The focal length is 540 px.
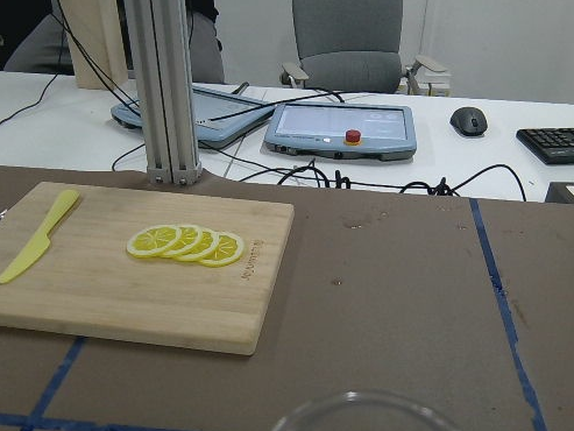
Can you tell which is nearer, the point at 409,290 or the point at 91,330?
the point at 91,330

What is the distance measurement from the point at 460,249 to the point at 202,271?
29.6 centimetres

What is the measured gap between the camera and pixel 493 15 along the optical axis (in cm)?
234.6

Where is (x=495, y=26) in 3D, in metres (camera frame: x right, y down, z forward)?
(0.927, -0.842, 2.367)

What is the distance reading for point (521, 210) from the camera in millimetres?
688

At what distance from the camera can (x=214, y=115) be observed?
113.7cm

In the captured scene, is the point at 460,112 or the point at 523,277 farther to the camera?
the point at 460,112

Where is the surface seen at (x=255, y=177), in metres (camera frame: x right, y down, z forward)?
(-0.056, -0.068, 0.969)

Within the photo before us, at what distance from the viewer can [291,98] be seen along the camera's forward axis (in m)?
1.26

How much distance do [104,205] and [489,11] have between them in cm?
220.0

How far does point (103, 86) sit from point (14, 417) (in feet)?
3.48

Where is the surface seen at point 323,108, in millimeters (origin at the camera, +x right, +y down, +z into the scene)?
(79, -233, 1179)

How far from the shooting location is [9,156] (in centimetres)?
104.5

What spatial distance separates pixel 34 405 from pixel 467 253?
457 millimetres

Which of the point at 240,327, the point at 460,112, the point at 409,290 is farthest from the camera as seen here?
the point at 460,112

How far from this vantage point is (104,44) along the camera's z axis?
130.5 centimetres

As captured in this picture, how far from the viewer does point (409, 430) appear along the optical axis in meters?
0.41

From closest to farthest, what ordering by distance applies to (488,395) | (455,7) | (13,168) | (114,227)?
(488,395), (114,227), (13,168), (455,7)

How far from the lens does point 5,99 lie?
1.29m

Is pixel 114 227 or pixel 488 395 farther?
pixel 114 227

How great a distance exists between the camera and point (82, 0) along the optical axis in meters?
1.26

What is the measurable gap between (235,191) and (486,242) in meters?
0.32
